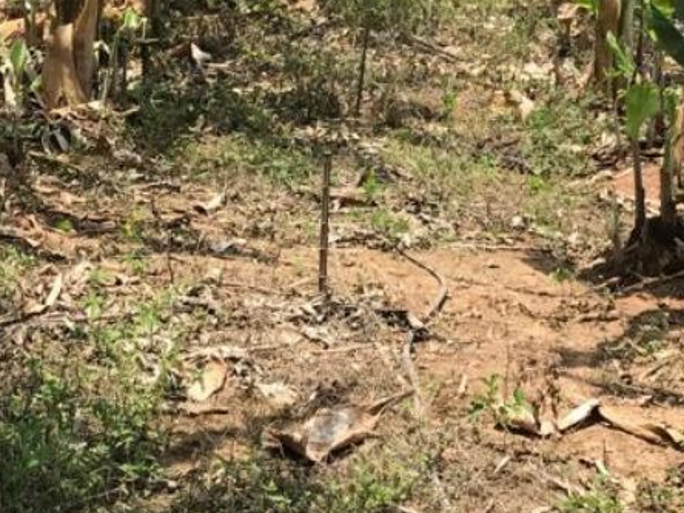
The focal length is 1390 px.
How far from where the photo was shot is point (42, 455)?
13.8ft

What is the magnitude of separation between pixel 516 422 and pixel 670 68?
490 cm

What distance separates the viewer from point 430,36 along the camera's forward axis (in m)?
11.5

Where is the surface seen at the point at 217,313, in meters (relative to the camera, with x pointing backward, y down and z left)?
(-5.69, 0.23, 0.51)

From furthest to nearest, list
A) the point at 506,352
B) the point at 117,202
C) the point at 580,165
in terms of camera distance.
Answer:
the point at 580,165 → the point at 117,202 → the point at 506,352

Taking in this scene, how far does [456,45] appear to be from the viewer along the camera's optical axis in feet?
37.1

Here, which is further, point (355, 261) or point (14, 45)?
point (14, 45)

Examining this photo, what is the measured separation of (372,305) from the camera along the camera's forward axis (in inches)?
234

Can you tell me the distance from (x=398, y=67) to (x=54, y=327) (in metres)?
5.51

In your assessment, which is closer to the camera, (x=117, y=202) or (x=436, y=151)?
(x=117, y=202)

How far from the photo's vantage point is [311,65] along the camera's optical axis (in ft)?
32.4

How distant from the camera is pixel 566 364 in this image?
5.66 m

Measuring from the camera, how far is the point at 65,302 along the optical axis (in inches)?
220

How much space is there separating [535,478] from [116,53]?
477cm

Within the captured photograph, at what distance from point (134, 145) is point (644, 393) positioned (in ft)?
11.9

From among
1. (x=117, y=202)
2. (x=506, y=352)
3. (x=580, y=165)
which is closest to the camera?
(x=506, y=352)

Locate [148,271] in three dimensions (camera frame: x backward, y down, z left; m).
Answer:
(-6.04, 0.07, 0.85)

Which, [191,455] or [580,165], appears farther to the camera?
[580,165]

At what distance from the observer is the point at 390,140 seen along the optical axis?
8546 mm

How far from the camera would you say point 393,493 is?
14.4 ft

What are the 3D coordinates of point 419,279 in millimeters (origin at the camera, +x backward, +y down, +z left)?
(-6364, 104, -352)

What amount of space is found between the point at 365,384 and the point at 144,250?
1580 mm

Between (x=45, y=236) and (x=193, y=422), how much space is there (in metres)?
1.93
